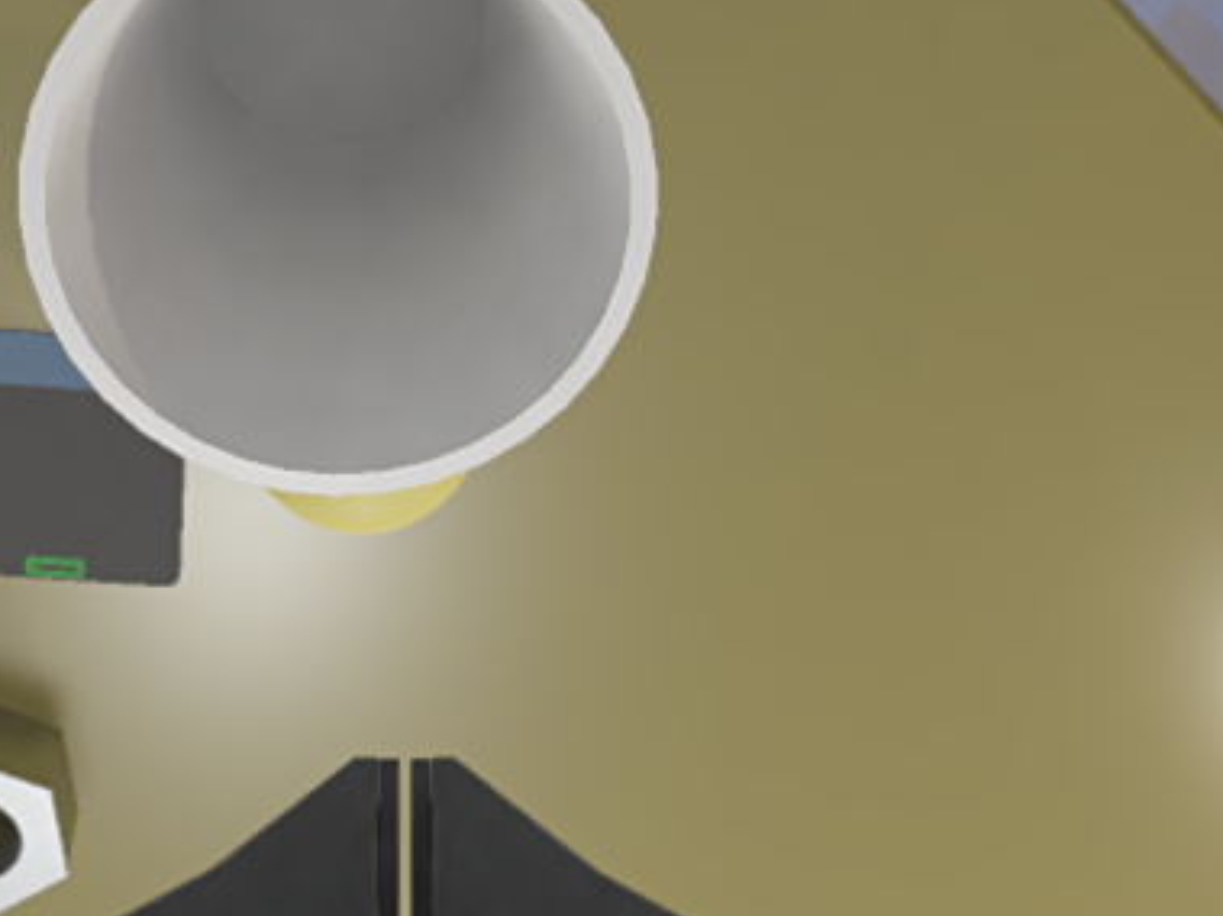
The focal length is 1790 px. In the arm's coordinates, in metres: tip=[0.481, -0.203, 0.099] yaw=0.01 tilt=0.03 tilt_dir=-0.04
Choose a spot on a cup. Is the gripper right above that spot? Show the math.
Cup: pixel (337, 179)
Spot straight below the gripper: (376, 127)
Offset right in the picture ~ -0.006 m
Offset up in the picture ~ -0.004 m
Picture right, in the arm's axes = (cos(yaw), sin(yaw)) = (cos(0.01), sin(0.01)) = (1.000, 0.010)
Picture up, in the arm's axes = (-sin(yaw), cos(yaw)) = (-0.010, 1.000)
Move = offset right * picture right + offset up * picture up = -0.006 * (1.000, 0.010) + (-0.004) * (-0.010, 1.000) = (-0.006, -0.004) m
Goal = tip + move = (0.481, -0.203) + (-0.006, -0.004) = (0.475, -0.207) m
Distance to move = sqrt((-0.006)**2 + (-0.004)**2) = 0.007 m
Lined up (within 0.02 m)? 0.007 < 0.02, so yes
